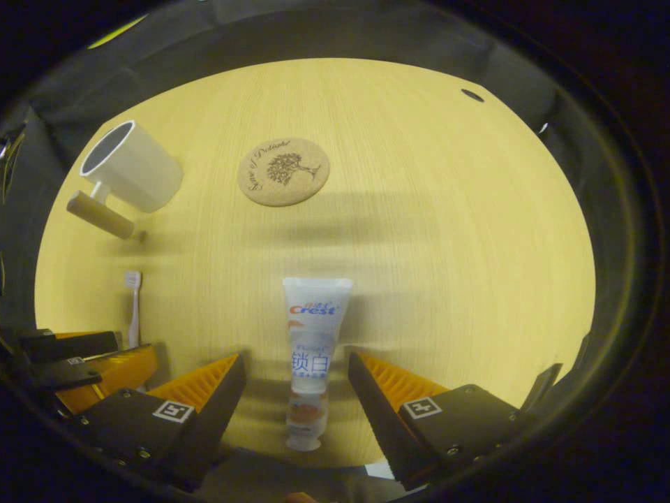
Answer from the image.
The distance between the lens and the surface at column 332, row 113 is 0.23 meters.
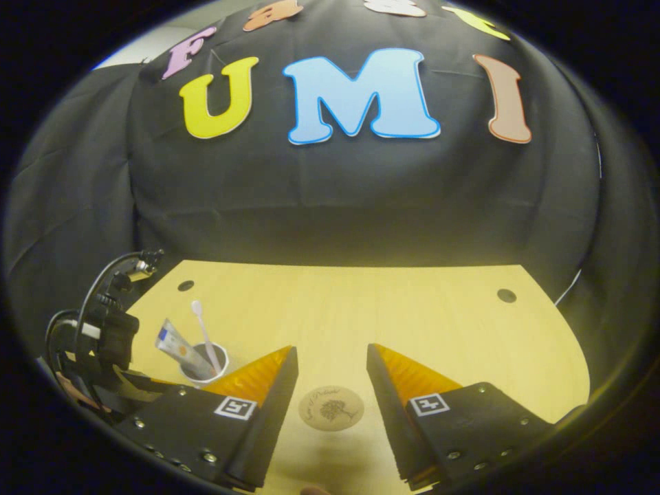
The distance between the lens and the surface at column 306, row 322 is 0.41 meters.
